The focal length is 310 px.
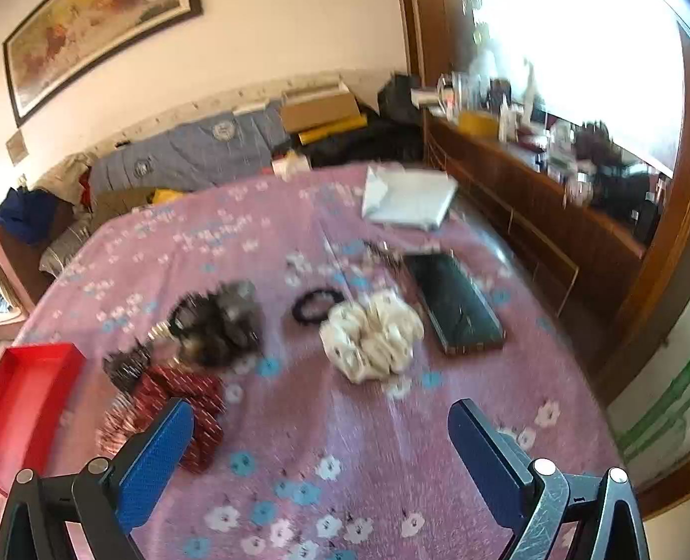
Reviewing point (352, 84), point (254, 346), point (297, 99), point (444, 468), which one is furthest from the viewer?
point (352, 84)

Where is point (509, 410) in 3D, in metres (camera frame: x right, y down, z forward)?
(0.150, 0.112, 0.229)

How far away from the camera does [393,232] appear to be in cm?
45.9

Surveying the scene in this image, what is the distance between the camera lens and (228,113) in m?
1.480

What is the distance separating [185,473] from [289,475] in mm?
94

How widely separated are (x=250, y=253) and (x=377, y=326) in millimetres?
253

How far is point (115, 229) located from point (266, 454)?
72.9cm

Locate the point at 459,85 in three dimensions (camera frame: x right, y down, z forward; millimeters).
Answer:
(327, -551, 691)

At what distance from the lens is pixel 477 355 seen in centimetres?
27.8

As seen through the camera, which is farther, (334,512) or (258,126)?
(258,126)

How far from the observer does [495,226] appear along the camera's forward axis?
656 mm

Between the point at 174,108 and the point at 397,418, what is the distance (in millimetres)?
2118

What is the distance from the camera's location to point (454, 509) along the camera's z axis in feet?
0.555

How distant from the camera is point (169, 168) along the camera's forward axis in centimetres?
149.9

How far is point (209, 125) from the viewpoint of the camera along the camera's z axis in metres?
1.467

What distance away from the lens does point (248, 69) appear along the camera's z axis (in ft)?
4.809

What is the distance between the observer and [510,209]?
22.63 inches

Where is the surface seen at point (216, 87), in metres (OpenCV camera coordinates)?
(-0.751, -1.220, 1.505)

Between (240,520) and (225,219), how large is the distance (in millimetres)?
516

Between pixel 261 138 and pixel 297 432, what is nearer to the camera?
pixel 297 432

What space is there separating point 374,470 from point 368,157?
1284 mm

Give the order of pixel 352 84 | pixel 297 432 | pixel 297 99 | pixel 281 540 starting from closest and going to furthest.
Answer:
1. pixel 281 540
2. pixel 297 432
3. pixel 297 99
4. pixel 352 84

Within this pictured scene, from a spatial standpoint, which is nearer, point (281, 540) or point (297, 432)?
point (281, 540)
